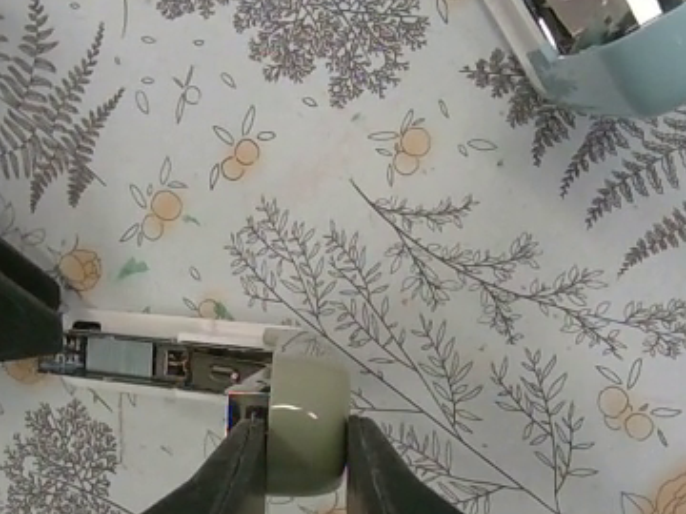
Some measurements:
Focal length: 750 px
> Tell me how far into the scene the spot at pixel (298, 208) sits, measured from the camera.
0.265 meters
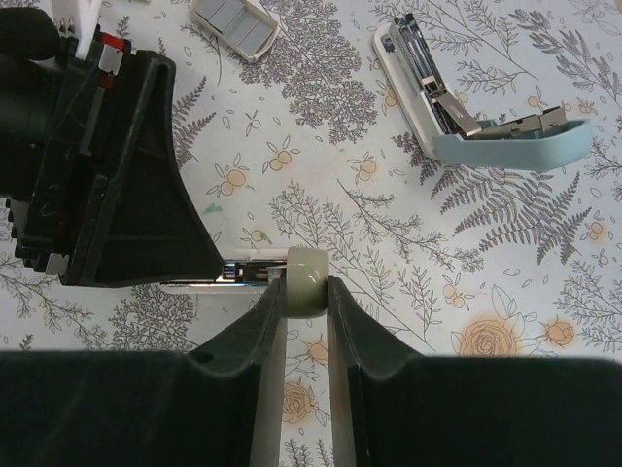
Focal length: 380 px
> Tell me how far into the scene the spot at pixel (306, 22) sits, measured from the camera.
0.282 meters
